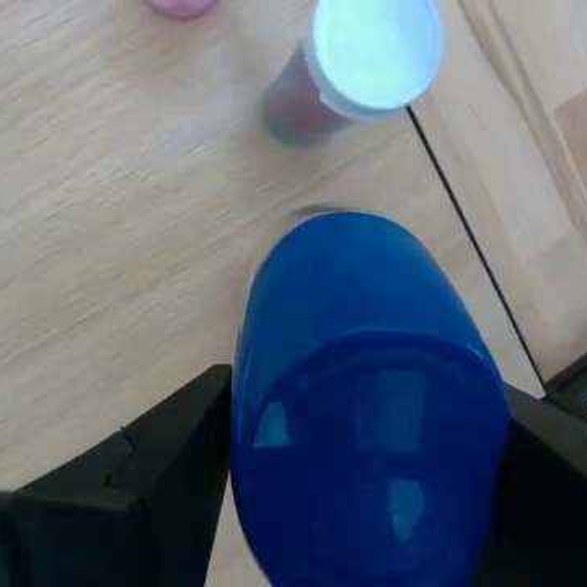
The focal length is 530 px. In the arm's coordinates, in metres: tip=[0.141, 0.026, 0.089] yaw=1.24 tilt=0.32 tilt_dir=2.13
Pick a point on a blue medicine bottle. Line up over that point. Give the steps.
Blue medicine bottle: at (366, 383)
Where the gripper would land: (342, 386)
Error right in the picture ≈ -0.008 m (measured in the arm's xy plane; from this camera angle, the point appears right of the landing spot)
Error up in the picture ≈ 0.011 m
Picture right, in the arm's axes = (cos(yaw), sin(yaw)) = (cos(1.24), sin(1.24)) = (0.325, 0.946)
Picture up, in the arm's axes = (-sin(yaw), cos(yaw)) = (-0.946, 0.325)
Move = error right × picture right + error up × picture up = -0.008 × (0.325, 0.946) + 0.011 × (-0.946, 0.325) = (-0.013, -0.004) m
Goal = tip + move = (0.141, 0.026) + (-0.013, -0.004) = (0.128, 0.022) m
Distance to move = √((-0.013)² + (-0.004)²) = 0.014 m
Lined up to begin with (within 0.02 m)? 0.014 < 0.02, so yes
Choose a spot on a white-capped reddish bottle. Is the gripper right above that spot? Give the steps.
White-capped reddish bottle: at (361, 57)
Where the gripper would land: (342, 386)
Error right in the picture ≈ 0.002 m
Error up in the picture ≈ 0.064 m
Picture right, in the arm's axes = (cos(yaw), sin(yaw)) = (cos(1.24), sin(1.24)) = (0.325, 0.946)
Picture up, in the arm's axes = (-sin(yaw), cos(yaw)) = (-0.946, 0.325)
Move = error right × picture right + error up × picture up = 0.002 × (0.325, 0.946) + 0.064 × (-0.946, 0.325) = (-0.060, 0.023) m
Goal = tip + move = (0.141, 0.026) + (-0.060, 0.023) = (0.081, 0.049) m
Distance to move = √((-0.060)² + 0.023²) = 0.064 m
Lined up (within 0.02 m)? 0.064 ≥ 0.02, so no
